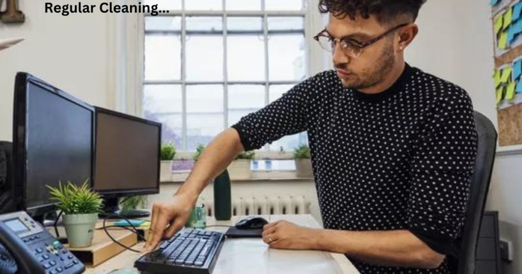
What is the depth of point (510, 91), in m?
1.831
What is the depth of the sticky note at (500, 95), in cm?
194.3
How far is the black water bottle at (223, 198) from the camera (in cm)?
164.6
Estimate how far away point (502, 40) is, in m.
1.900
